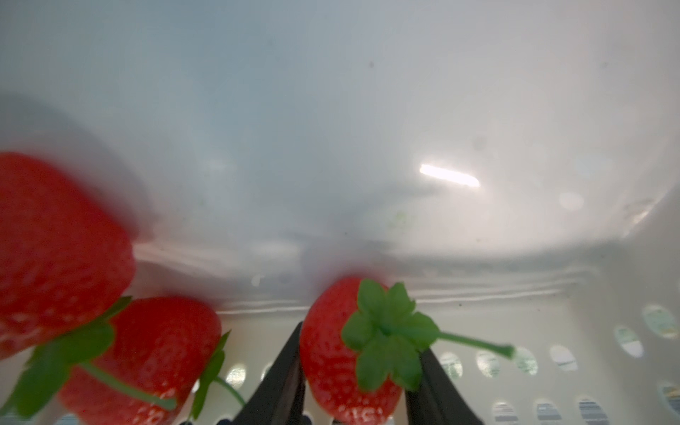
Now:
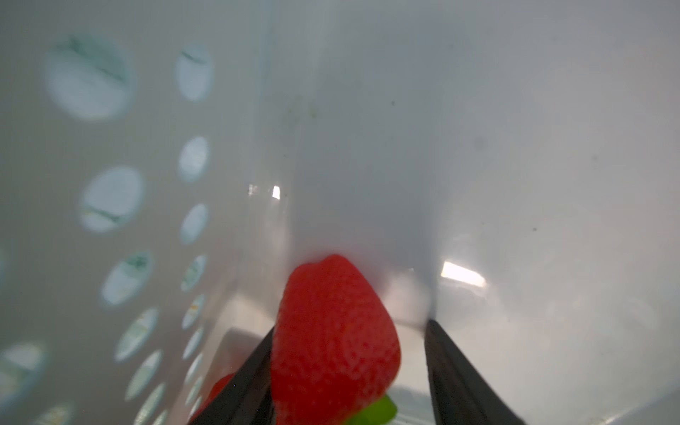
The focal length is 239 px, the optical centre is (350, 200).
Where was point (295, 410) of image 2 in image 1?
moved
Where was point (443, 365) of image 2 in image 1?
on the gripper
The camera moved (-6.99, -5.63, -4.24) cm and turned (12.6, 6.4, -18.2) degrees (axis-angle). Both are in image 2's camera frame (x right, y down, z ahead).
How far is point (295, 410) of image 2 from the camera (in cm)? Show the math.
Match in image 1: it moved, so can't triangulate
Depth by eye ≈ 6.6 cm
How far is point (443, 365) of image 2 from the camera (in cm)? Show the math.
Match in image 1: it moves with the camera, so can't triangulate
Depth by eye ≈ 7.4 cm
